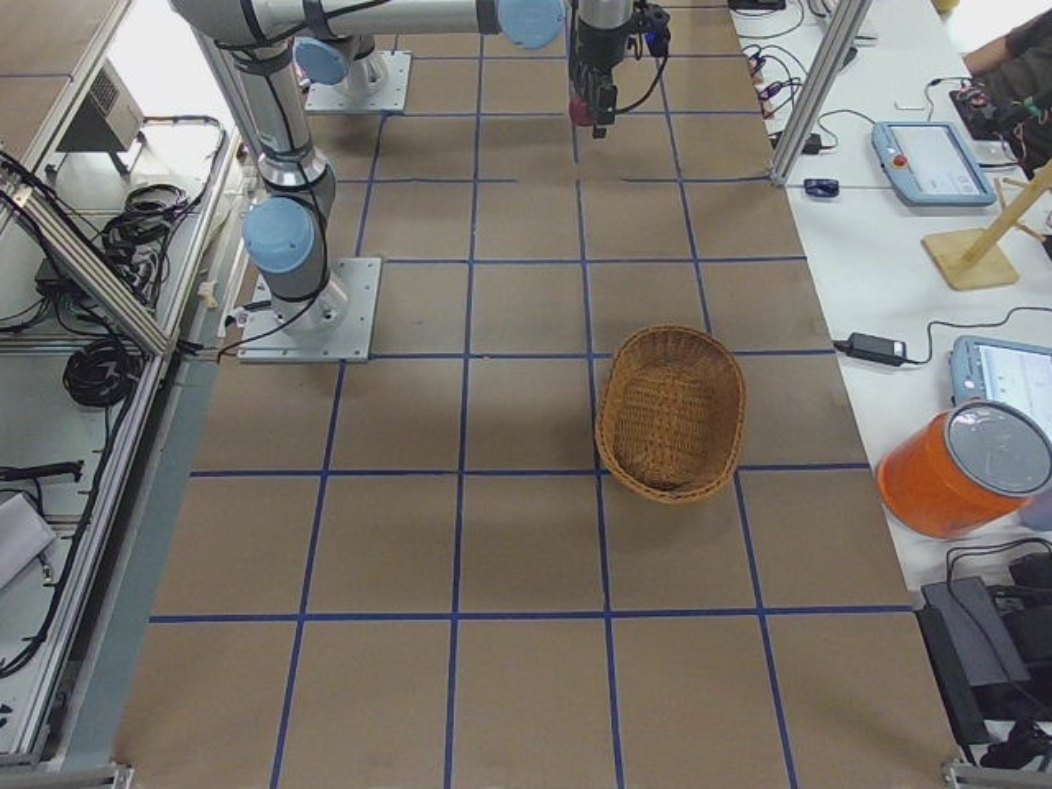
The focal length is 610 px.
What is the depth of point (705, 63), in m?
1.646
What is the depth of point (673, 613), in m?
0.945
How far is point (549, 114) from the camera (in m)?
1.547
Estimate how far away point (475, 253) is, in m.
1.310
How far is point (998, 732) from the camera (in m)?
0.926
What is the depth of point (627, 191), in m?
1.398
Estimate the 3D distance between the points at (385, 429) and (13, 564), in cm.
124.7
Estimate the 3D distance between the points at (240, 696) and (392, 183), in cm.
106.9
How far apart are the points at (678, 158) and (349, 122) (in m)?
0.820
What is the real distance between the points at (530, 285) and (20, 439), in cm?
165.4
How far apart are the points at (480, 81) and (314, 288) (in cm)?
85.4
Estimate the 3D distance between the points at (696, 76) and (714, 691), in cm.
148.2
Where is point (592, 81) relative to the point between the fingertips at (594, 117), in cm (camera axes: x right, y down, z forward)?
-1.2, -1.6, -8.6
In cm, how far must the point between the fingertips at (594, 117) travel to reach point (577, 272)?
34.6
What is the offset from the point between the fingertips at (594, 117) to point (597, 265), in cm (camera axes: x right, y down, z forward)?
4.0, 18.6, 29.4
